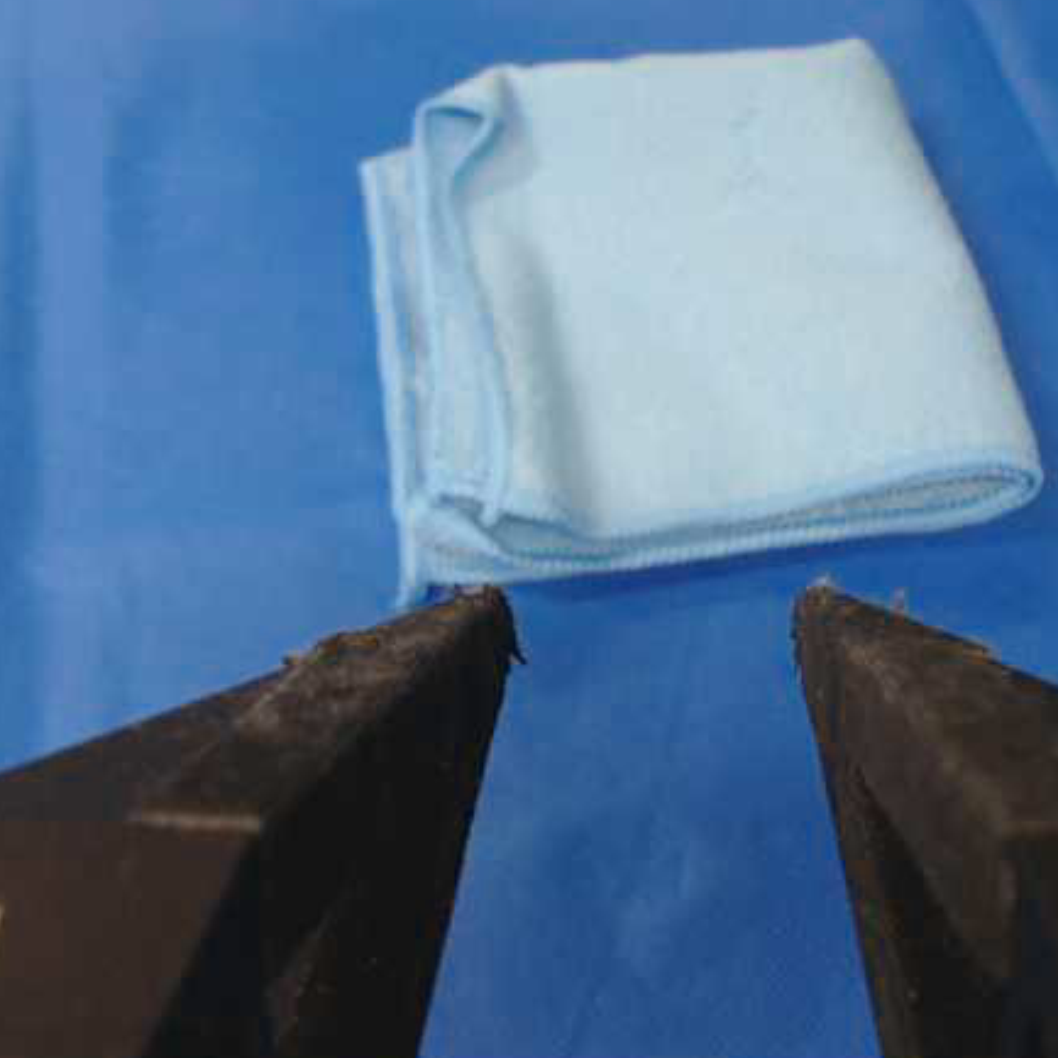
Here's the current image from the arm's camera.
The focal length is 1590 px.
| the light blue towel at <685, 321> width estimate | 0.147 meters |
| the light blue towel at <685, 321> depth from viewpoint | 0.385 meters |
